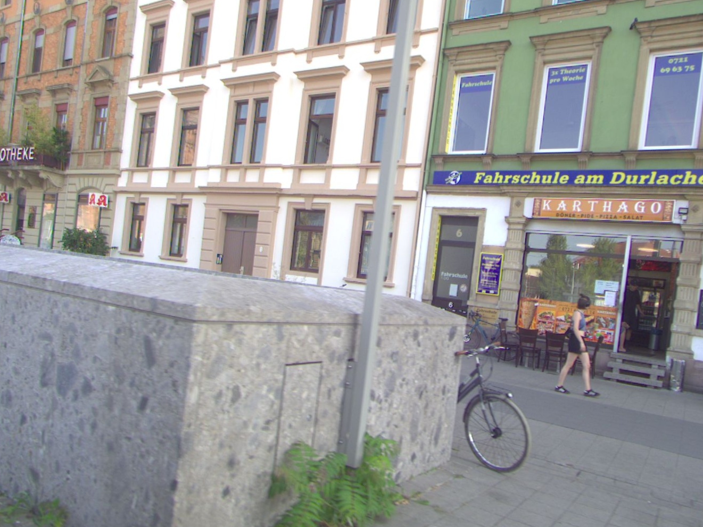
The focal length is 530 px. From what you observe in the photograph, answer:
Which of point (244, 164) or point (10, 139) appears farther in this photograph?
point (10, 139)

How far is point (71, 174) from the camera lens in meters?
24.0

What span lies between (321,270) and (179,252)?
6.93 meters

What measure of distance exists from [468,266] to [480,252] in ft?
1.88

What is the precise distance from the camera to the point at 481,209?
1338cm

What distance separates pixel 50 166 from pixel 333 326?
2529 cm

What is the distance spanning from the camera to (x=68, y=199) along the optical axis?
79.4ft

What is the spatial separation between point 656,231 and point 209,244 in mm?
13881

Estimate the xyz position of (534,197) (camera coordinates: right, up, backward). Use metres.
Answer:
(4.42, 1.54, -12.56)

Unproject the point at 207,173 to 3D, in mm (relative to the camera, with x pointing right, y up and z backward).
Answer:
(-5114, 3064, -19413)

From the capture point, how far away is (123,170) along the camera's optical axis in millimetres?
22311

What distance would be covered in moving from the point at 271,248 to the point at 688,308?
1181 centimetres

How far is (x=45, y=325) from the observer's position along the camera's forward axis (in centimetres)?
288

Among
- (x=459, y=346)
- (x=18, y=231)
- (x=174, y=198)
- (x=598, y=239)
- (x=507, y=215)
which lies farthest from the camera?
(x=18, y=231)

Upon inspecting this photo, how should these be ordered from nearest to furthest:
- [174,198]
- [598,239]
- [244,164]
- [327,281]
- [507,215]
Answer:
[507,215]
[598,239]
[327,281]
[244,164]
[174,198]

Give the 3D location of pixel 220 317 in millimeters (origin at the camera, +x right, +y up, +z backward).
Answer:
(-577, -234, -2354)

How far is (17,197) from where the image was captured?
27353mm

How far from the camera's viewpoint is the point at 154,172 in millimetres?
21147

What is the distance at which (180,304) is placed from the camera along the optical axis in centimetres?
234

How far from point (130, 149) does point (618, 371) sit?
19685 millimetres

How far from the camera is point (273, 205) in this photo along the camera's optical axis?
681 inches

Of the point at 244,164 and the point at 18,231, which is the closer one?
the point at 244,164
